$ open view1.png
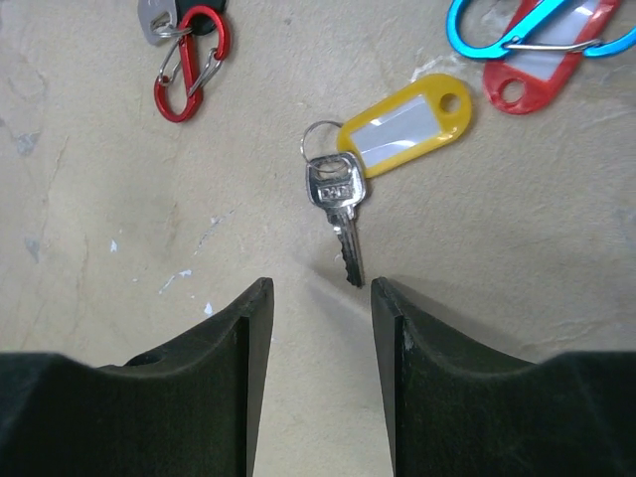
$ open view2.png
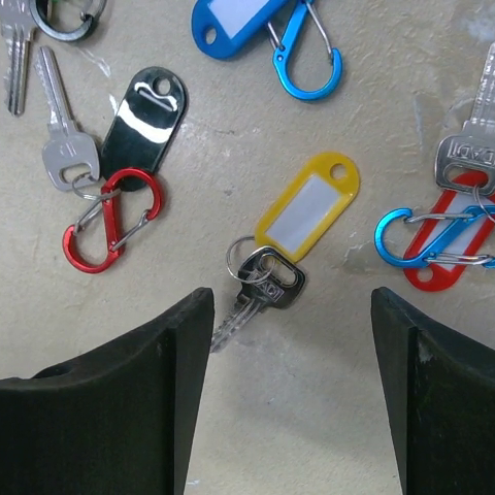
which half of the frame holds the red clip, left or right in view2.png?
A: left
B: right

A

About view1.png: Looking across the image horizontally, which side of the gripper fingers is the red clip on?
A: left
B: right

A

